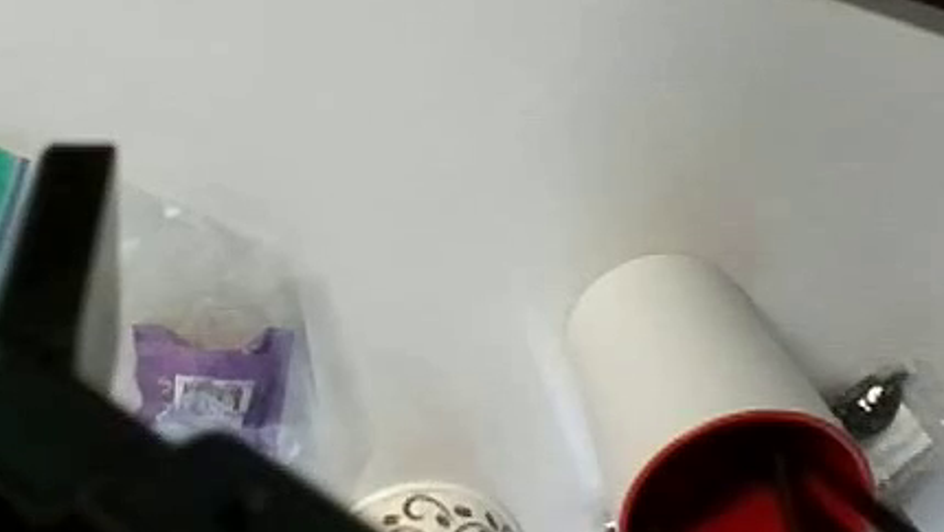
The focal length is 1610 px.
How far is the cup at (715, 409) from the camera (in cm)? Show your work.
Actual span ~ 8.0 cm
Opposite edges: (592, 439), (812, 386)
Span in pixels = sqrt((812 - 592)**2 + (439 - 386)**2) = 226 px
Depth = focal length * actual span / span in pixels = 1610 * 8.0 / 226 = 57.0 cm
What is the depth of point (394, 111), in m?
0.600
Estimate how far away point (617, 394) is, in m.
0.597
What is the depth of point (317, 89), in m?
0.595
